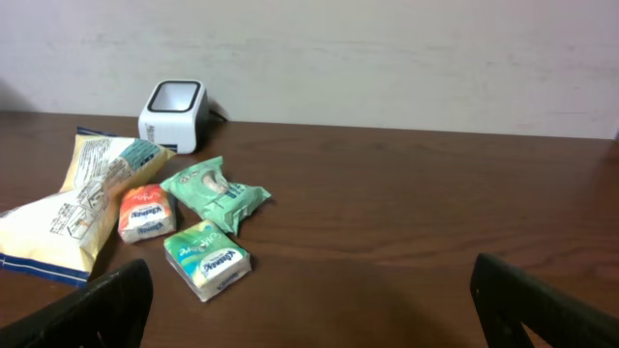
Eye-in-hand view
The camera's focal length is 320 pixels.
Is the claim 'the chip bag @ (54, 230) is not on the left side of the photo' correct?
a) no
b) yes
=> a)
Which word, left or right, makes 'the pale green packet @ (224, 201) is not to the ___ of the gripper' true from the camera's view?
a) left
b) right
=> b)
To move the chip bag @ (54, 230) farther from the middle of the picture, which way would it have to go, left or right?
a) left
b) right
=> a)
